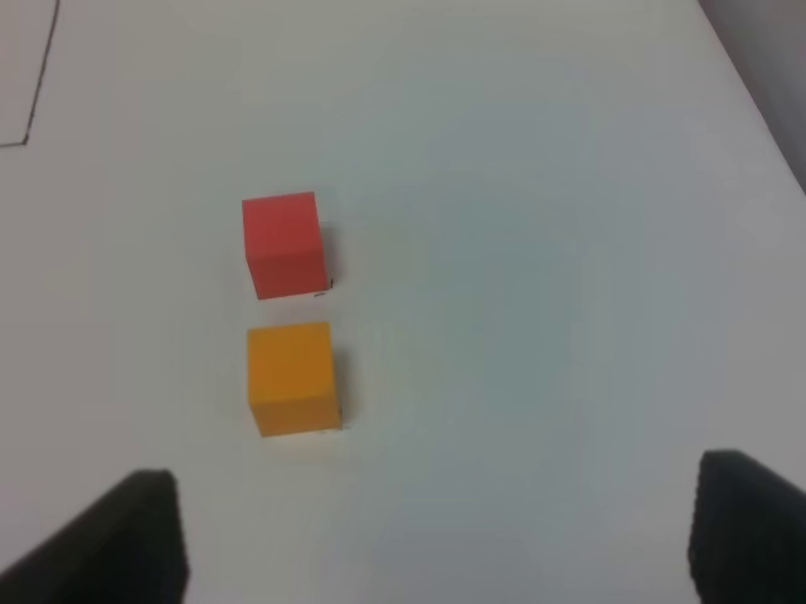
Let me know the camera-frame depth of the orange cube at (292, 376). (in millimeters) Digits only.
354
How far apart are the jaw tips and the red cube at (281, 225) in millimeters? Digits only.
300
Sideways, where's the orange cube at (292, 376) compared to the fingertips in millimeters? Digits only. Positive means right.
-54
